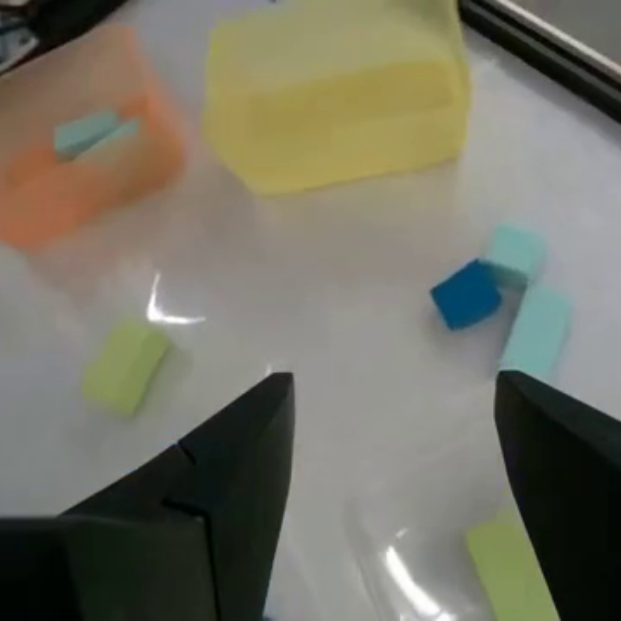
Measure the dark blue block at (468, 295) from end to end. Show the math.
Real span ≈ 4.0 cm
Endpoints: (441, 314), (494, 278)
Span in the image = √((494 - 441)² + (314 - 278)²) = 64 px
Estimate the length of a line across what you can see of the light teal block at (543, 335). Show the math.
Real span ≈ 3.2 cm
Endpoints: (513, 324), (563, 342)
Span in the image = √((563 - 513)² + (342 - 324)²) = 53 px
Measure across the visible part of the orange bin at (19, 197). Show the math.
Real span ≈ 14.3 cm
Endpoints: (11, 72), (85, 221)
Span in the image = √((85 - 11)² + (221 - 72)²) = 166 px
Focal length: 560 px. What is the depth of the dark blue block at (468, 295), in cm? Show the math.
Distance from the camera = focal length · real span / span in the image = 560 · 4.0 / 64 = 35.0 cm
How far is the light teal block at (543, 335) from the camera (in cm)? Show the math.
Distance from the camera = focal length · real span / span in the image = 560 · 3.2 / 53 = 33.8 cm
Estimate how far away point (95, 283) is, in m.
0.448
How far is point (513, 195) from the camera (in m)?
0.400
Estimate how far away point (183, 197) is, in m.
0.462
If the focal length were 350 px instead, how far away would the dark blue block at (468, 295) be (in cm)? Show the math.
Distance from the camera = focal length · real span / span in the image = 350 · 4.0 / 64 = 21.9 cm
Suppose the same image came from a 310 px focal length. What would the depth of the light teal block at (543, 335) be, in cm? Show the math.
Distance from the camera = focal length · real span / span in the image = 310 · 3.2 / 53 = 18.7 cm
